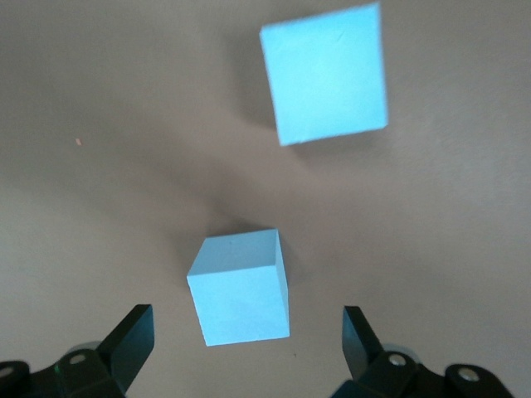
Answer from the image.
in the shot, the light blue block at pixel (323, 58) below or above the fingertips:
Above
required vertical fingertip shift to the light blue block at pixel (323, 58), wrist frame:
Up by 13.6 cm
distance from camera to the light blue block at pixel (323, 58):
16.6 cm
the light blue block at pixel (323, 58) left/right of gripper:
Right
